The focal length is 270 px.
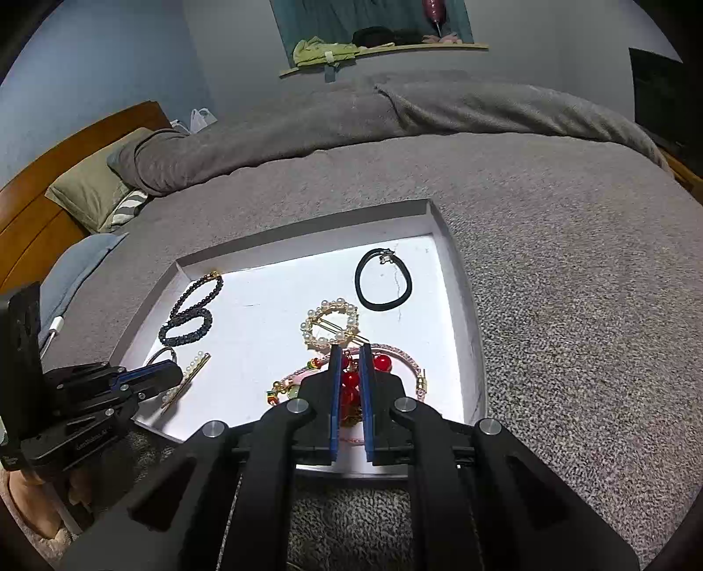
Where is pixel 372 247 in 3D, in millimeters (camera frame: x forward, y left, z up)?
(231, -20, 35)

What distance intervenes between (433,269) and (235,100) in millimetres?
2407

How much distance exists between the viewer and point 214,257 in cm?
26.9

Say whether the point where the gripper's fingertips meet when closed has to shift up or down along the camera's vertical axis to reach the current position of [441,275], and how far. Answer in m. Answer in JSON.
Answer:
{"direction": "up", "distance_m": 0.046}

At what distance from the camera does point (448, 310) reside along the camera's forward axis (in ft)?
0.538

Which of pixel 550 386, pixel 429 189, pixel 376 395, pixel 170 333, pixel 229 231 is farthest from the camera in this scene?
pixel 229 231

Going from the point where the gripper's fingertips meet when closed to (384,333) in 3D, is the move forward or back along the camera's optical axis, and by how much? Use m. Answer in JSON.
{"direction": "forward", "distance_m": 0.038}

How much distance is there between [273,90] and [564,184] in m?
2.214

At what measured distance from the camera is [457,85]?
1.481ft

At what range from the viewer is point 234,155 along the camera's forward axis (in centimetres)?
62.8

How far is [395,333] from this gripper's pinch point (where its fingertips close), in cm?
4.6

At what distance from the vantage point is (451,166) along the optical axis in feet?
1.111

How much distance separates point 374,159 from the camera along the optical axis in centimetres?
43.0

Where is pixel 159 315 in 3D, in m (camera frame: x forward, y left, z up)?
(0.246, 0.210, -0.030)

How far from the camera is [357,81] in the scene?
86.4 centimetres

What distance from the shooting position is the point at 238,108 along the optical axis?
1.773 metres

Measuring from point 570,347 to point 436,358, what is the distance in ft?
0.283

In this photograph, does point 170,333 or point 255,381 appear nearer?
point 255,381

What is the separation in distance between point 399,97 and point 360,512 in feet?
2.110

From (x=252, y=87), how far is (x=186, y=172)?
62.84 inches

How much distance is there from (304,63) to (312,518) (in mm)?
2281

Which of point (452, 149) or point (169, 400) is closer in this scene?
point (169, 400)

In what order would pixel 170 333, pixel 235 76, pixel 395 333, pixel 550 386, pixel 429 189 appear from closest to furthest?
pixel 550 386, pixel 395 333, pixel 170 333, pixel 429 189, pixel 235 76

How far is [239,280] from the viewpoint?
0.260 meters

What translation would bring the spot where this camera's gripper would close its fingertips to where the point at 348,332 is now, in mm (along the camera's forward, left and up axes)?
(45, 2, 8)

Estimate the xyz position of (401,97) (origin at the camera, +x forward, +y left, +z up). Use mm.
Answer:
(469, -113, 410)
